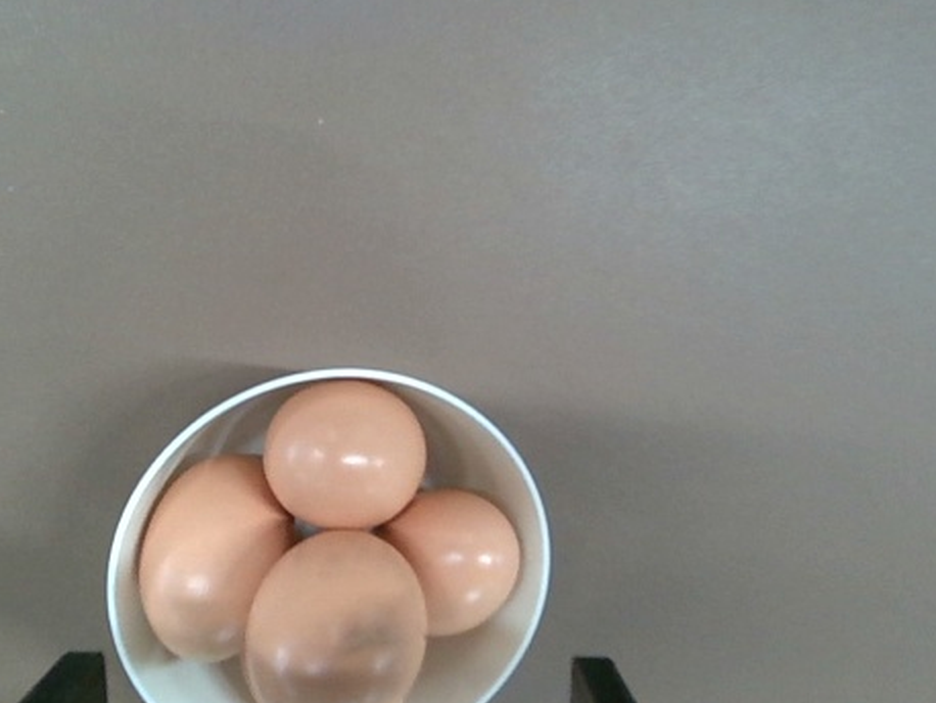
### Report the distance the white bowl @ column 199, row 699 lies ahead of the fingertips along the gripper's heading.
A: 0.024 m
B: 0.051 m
B

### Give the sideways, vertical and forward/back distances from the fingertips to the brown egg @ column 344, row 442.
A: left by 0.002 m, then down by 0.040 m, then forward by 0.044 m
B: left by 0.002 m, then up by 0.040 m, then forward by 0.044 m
B

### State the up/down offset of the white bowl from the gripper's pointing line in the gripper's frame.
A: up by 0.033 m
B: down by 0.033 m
B

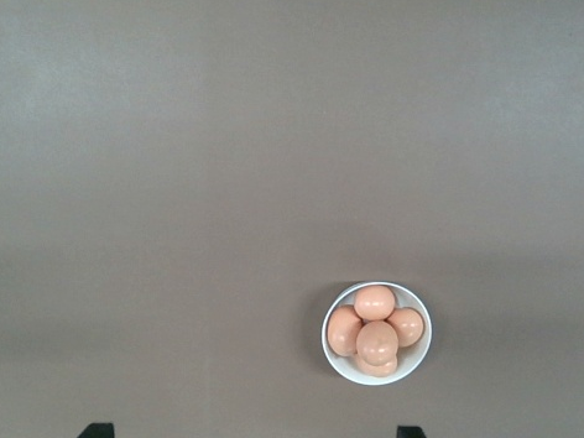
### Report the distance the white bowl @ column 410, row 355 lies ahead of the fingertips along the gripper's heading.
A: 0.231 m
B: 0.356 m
B

